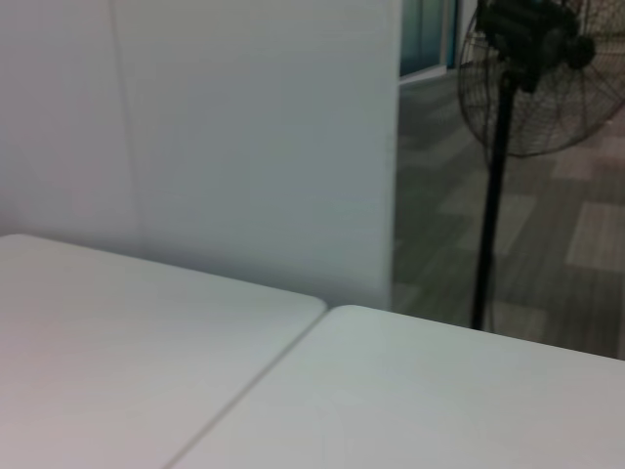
Measured from the camera, is the point at (x=591, y=290) farther than the point at (x=81, y=328)? (Y/N) -> Y
What's the camera's distance to the point at (x=340, y=115)? -> approximately 69.2 cm
Which of these two is further from the camera: the point at (x=315, y=217), the point at (x=555, y=301)? -> the point at (x=555, y=301)
Please determine how far apart the point at (x=331, y=209) and the point at (x=340, y=115) are. -> approximately 11.8 cm
